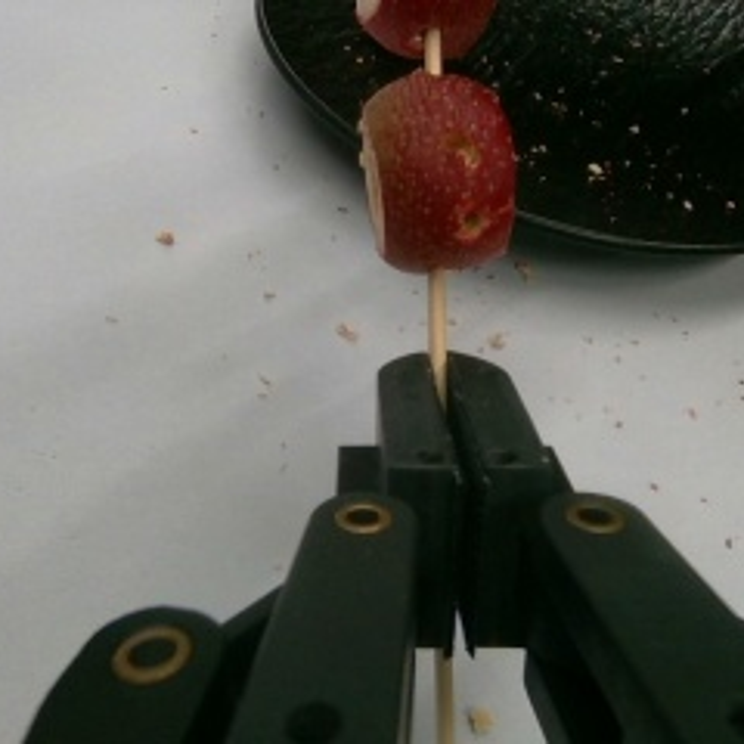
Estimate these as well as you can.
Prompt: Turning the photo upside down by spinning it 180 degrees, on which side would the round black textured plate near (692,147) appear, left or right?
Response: Left.

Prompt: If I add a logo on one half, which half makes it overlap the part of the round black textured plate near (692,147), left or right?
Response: Right.

